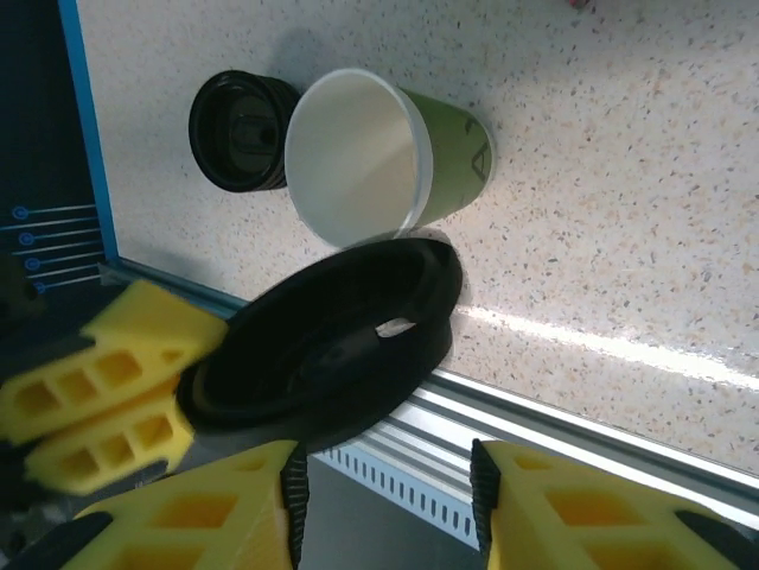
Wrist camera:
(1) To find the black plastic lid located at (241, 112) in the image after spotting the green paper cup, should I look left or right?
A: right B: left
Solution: B
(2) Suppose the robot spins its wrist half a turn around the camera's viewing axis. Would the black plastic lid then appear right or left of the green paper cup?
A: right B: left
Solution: A
